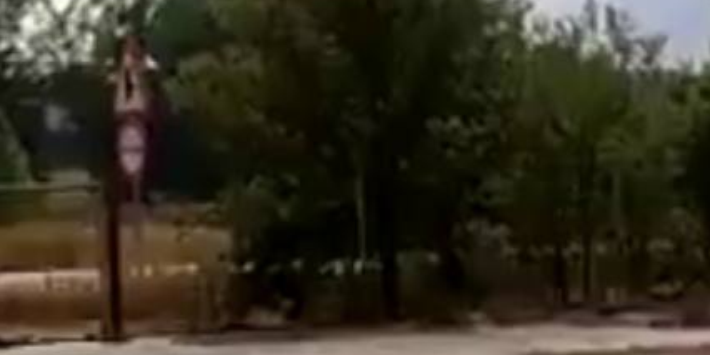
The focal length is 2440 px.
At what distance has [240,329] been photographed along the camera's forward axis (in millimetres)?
23917

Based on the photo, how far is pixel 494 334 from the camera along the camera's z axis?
75.0ft

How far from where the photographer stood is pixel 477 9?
24.6 metres

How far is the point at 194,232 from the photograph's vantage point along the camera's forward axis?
2591 centimetres

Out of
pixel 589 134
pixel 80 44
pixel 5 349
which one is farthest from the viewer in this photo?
pixel 80 44

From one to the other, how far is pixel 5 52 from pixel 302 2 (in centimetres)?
3122

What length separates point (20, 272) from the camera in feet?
95.2

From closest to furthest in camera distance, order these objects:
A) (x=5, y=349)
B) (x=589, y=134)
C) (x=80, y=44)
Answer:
(x=5, y=349) < (x=589, y=134) < (x=80, y=44)

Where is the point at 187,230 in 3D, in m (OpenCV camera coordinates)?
(-1.79, 0.57, 26.10)

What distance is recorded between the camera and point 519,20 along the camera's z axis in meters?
25.9

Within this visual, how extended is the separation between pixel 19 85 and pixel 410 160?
31.5m

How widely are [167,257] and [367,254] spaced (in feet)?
7.98

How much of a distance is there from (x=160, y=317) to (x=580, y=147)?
5123 millimetres

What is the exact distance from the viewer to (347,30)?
79.7ft

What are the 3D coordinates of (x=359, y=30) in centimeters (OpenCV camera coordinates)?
(4, -145, 2425)

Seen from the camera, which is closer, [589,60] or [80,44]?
[589,60]

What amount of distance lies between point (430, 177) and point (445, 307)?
1.52 meters

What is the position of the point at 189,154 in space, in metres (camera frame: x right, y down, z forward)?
(-2.33, -0.33, 34.35)

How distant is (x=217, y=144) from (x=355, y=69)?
5.75 feet

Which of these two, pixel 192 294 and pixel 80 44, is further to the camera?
pixel 80 44

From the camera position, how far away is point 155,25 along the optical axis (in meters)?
52.7

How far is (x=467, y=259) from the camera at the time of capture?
2560 cm

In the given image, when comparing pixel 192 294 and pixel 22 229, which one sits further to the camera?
pixel 22 229
